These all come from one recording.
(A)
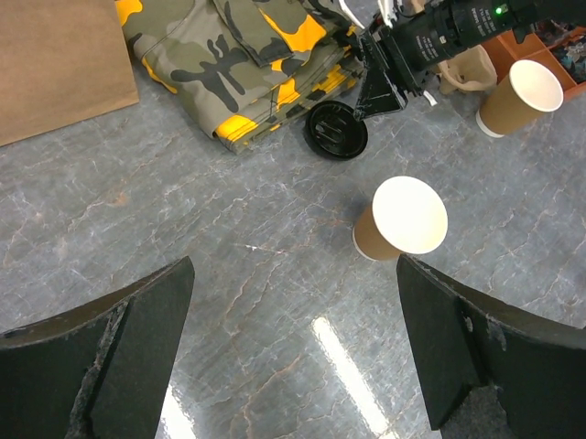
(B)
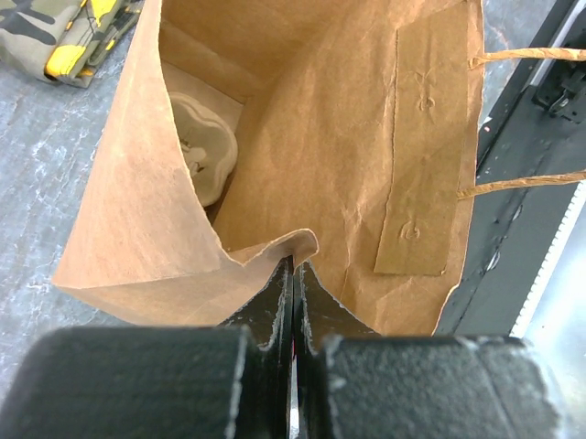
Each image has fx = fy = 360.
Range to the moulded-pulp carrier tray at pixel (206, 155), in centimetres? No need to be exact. ~37 cm
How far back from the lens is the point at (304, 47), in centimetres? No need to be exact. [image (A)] ~49 cm
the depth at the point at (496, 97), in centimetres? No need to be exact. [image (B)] ~48 cm
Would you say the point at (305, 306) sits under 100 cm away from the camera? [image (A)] yes
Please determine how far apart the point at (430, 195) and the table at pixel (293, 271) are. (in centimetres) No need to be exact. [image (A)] ~18 cm
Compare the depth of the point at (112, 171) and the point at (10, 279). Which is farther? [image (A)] the point at (112, 171)
